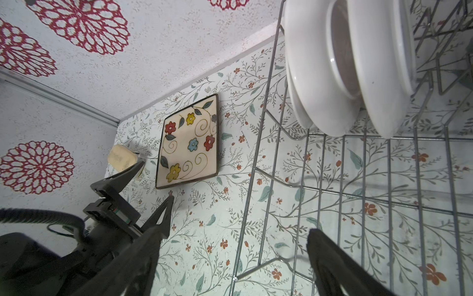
Suppose the dish rack at [429, 33] gets nudged to the right in the picture; would it end up more centred?
A. yes
B. no
B
If the left and right halves of the photo were swapped, would the part of the white plate at [330, 105] end up in the right half?
A. yes
B. no
B
